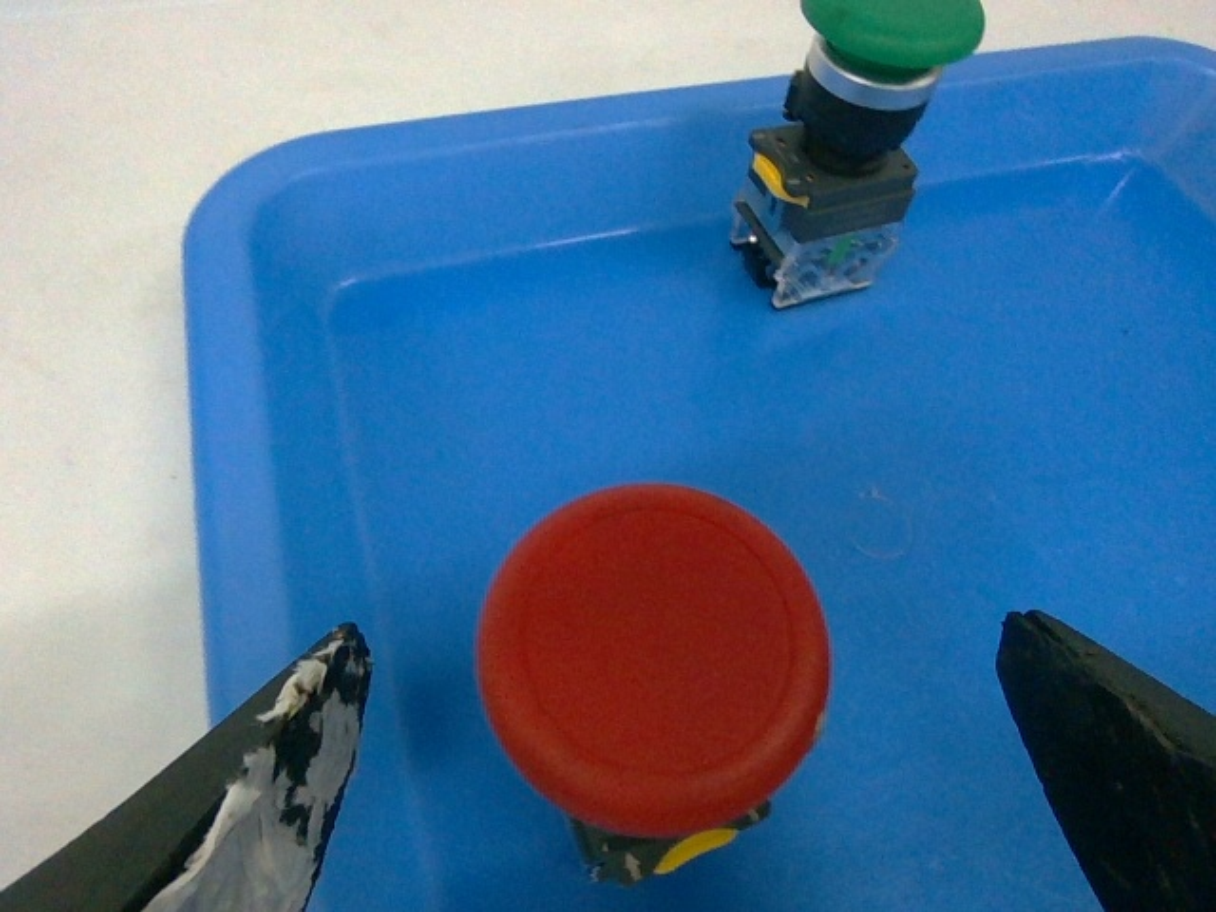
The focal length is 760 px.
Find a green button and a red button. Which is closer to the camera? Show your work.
Green button: pixel (854, 160), depth ≈ 17.7 cm
Red button: pixel (656, 658), depth ≈ 8.0 cm
Compare the depths: 8.0 < 17.7
Closer to the camera: red button
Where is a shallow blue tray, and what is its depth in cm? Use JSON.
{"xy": [219, 380], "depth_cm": 14.7}
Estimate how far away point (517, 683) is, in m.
0.08
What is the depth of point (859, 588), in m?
0.17
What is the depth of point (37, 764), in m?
0.14
